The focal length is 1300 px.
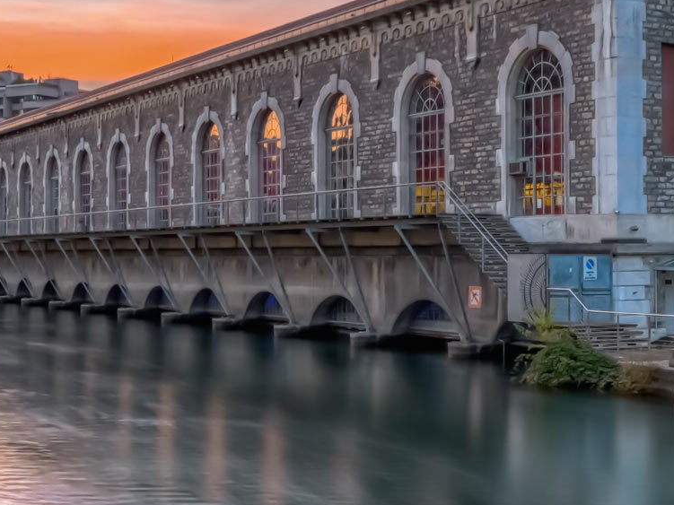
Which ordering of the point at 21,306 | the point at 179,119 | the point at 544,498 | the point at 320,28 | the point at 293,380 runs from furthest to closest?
the point at 21,306, the point at 179,119, the point at 320,28, the point at 293,380, the point at 544,498

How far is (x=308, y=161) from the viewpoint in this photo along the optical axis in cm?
3934

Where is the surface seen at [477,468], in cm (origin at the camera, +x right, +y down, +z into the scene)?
(178, 277, 1720)

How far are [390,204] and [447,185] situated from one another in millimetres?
2670

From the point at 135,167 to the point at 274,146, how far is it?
11.5 m

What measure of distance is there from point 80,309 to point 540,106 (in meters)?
27.7

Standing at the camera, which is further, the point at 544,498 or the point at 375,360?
the point at 375,360

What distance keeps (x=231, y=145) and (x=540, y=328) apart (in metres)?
20.5

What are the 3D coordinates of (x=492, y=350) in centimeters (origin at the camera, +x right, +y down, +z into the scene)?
(345, 217, 2981)

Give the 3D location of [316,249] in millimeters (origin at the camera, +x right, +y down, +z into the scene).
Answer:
(-569, -82, 34616)

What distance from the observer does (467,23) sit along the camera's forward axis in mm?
32238

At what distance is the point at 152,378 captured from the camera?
27.9m

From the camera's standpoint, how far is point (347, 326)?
36973 millimetres

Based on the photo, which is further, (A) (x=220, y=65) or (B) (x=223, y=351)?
(A) (x=220, y=65)

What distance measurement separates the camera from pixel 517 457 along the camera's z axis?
59.1 ft

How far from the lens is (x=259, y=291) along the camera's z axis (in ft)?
128

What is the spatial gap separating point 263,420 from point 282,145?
20337 millimetres

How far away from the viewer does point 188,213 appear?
4689cm

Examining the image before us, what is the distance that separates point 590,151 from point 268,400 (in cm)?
955

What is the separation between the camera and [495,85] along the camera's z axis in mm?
31333

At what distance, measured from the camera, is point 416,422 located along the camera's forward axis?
21.0 metres

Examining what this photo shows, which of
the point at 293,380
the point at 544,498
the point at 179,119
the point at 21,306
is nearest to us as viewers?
the point at 544,498

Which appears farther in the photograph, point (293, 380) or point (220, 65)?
point (220, 65)
